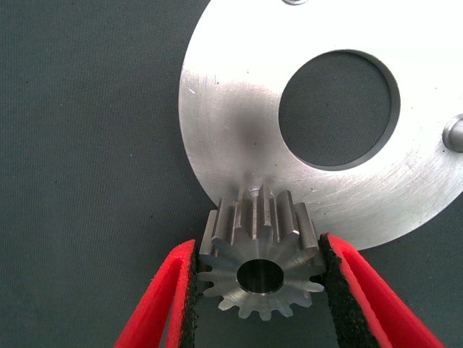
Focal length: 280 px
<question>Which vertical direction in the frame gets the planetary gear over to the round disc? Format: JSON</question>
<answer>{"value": "up"}</answer>
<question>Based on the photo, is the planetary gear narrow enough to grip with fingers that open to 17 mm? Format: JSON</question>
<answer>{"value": false}</answer>
